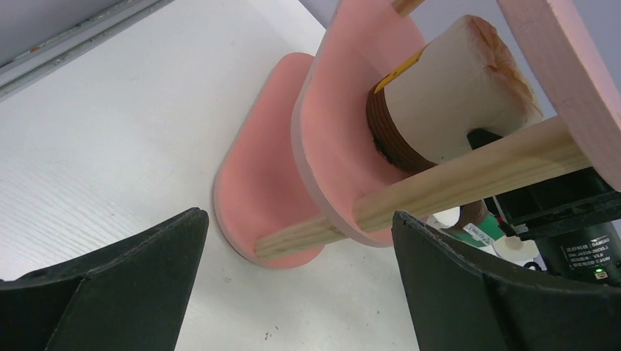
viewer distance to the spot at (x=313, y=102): 0.28 m
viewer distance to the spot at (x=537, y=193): 0.25 m
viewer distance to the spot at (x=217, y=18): 0.51 m
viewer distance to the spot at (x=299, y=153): 0.26 m
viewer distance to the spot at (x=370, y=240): 0.26 m
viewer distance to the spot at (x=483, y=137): 0.26 m
